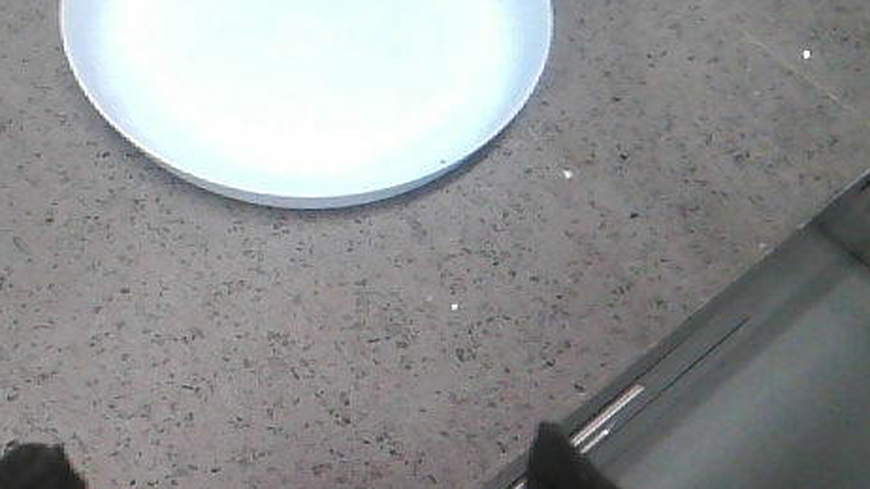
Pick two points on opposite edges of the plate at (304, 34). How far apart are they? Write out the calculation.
Actual span ≈ 17.8 cm
Edges: (64, 50), (548, 50)
Span in the image = 548 - 64 = 484 px
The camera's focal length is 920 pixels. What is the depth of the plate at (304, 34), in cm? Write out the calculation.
Depth = focal length · actual span / span in the image = 920 · 17.8 / 484 = 33.8 cm
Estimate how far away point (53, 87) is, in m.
0.353
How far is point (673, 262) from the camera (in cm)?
32.0
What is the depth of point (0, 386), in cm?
29.2
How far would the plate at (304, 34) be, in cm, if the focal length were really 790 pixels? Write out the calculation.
Depth = focal length · actual span / span in the image = 790 · 17.8 / 484 = 29.1 cm
